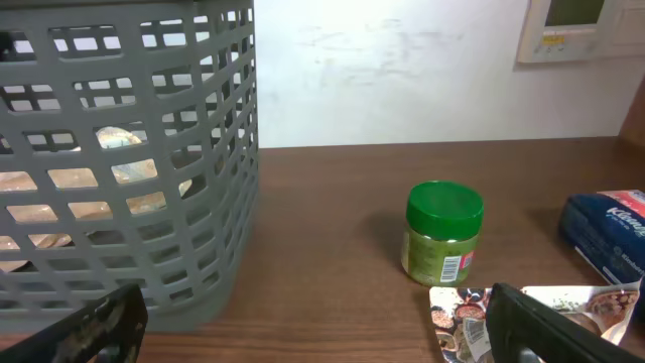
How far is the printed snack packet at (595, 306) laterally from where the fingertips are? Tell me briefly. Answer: Close to 19.1 cm to the right.
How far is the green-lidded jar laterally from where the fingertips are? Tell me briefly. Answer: Close to 10.5 cm to the right.
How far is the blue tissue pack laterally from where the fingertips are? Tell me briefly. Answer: Close to 26.8 cm to the right.
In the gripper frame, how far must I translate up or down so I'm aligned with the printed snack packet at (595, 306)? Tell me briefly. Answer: 10.2 cm down in the tool frame.
